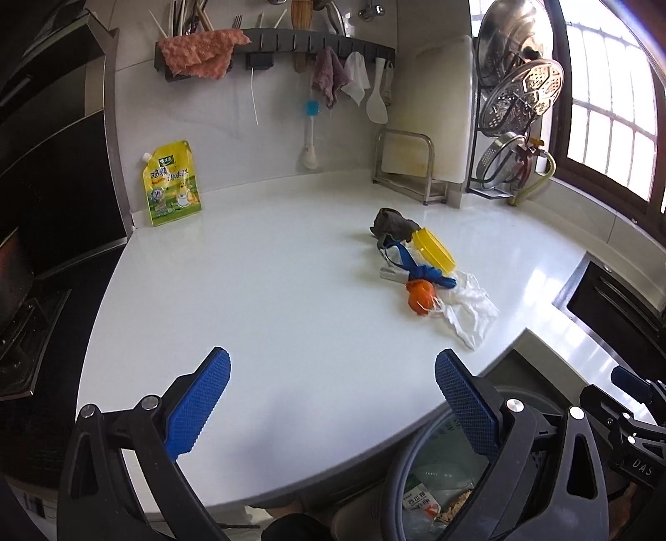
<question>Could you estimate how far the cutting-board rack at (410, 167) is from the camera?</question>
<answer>Around 57.5 cm.</answer>
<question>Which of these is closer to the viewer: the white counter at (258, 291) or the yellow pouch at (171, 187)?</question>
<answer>The white counter.</answer>
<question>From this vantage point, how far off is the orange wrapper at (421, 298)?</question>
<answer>Around 25.5 cm.</answer>
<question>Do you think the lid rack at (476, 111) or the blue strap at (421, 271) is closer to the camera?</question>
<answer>The blue strap.</answer>
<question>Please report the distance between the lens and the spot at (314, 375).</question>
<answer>Around 20.0 cm.</answer>
